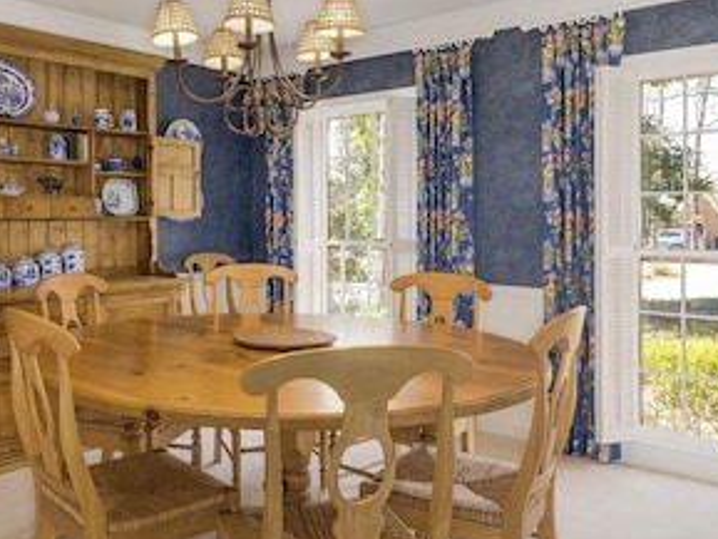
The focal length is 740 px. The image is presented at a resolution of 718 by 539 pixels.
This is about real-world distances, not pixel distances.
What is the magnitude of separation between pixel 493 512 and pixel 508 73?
122 inches

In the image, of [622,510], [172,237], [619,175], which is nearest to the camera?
[622,510]

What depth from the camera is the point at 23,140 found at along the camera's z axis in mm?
4184

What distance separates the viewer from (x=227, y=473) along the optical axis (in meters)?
3.88

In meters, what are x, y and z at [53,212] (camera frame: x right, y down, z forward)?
(-1.80, -0.33, 4.12)

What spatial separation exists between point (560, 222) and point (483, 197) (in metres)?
0.53

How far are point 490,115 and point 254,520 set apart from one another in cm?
331

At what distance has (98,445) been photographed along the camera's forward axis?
272 cm

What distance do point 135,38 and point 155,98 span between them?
1.40ft

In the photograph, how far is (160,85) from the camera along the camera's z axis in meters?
5.15

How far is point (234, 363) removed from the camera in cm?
237

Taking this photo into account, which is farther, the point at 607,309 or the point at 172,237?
the point at 172,237

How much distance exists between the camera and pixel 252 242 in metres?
5.91

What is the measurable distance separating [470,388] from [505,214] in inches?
106

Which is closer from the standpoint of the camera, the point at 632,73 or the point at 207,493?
the point at 207,493

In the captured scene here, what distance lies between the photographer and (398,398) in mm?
1948

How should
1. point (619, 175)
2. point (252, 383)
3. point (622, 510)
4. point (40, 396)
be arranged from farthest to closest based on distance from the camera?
point (619, 175) → point (622, 510) → point (40, 396) → point (252, 383)

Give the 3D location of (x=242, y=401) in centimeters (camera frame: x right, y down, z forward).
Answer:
(-31, 34, 190)

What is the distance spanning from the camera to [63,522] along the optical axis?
2.09 meters

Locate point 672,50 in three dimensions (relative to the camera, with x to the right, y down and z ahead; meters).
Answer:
(1.58, -1.14, 4.16)

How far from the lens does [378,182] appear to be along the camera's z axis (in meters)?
5.39

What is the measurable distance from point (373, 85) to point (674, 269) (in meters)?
2.22

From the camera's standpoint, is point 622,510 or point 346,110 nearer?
point 622,510
